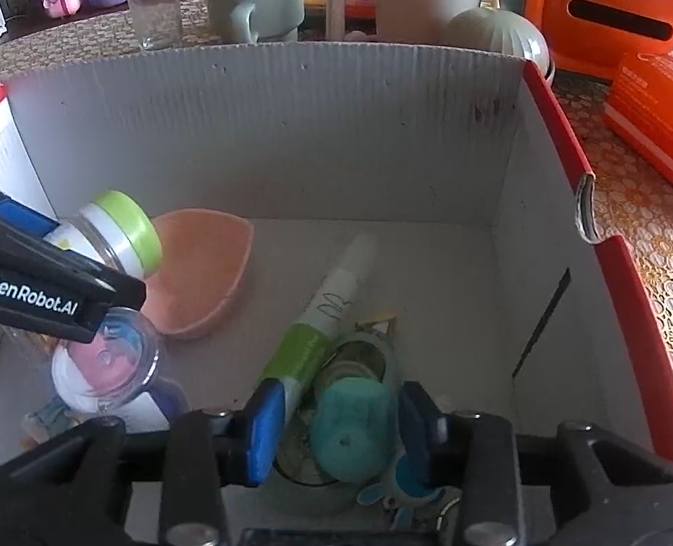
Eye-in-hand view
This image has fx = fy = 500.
1. Distance of the teal figurine at 354,432 from camera < 0.1 m? True or false?
false
2. Estimate the camera's range to the spot at 387,91. Measure in meters. Tell me briefly.
Roughly 0.222 m.
3. So how far away from us is the spot at 88,135 in this picture in meters? Tell me briefly.
About 0.243 m from the camera.
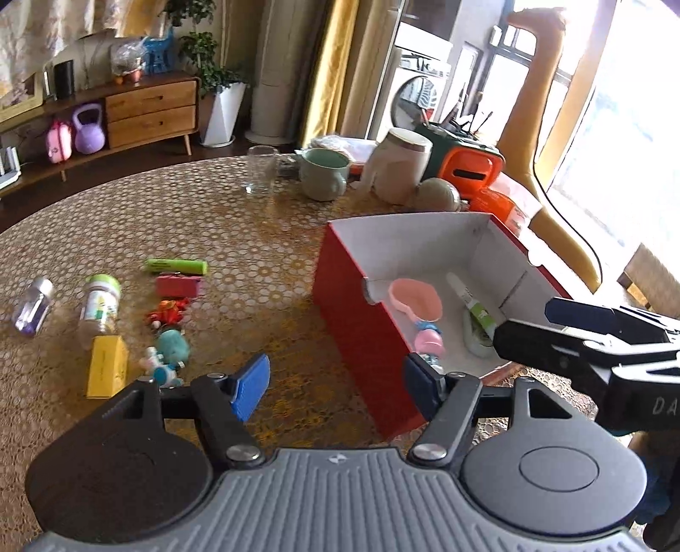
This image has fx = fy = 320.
4. Distance of the red box at 365,305 from camera < 0.2 m? True or false?
false
5. Estimate the camera's range to the green marker at 177,266. Measure in meters. Tell me briefly.
Roughly 0.366 m.
6. So how far away from us is the yellow box at 106,365 in this picture in meters? Tell me briefly.
About 0.236 m from the camera.
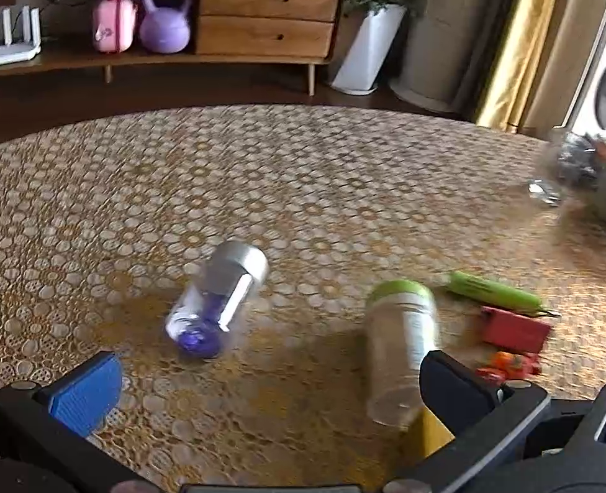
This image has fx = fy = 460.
7. Distance of the silver cap at 246,255 from camera < 0.12 m? True or false?
false
8. Estimate the camera's range to the green-capped bottle at 401,340. Measure in meters. Tell me briefly.
Roughly 0.247 m.
9. So how far away from us is the wooden sideboard at 266,0 in this picture in meters? Tell me briefly.
About 1.430 m from the camera.
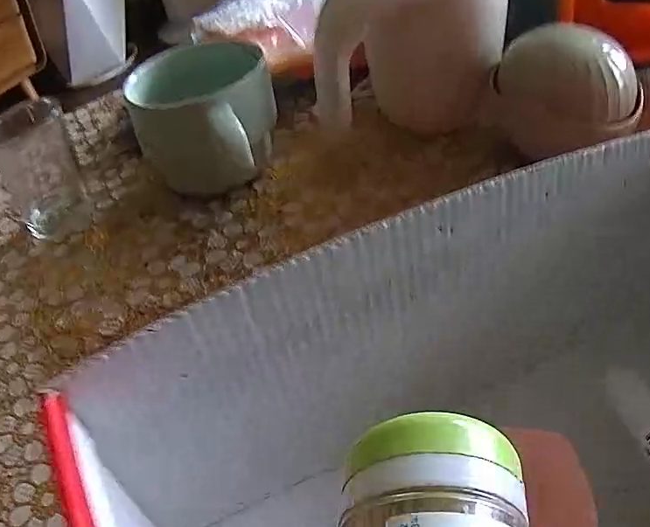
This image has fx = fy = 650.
10. Distance of the green lid at 435,438 from camera < 0.3 m? True or false?
true
11. Estimate the camera's range to the green mug at 204,112. Measure in meters. Tell me briefly.
Roughly 0.345 m.
12. So how far away from us is the lidded jug at 422,20 in this picture in meters? Tell me briefly.
About 0.359 m from the camera.
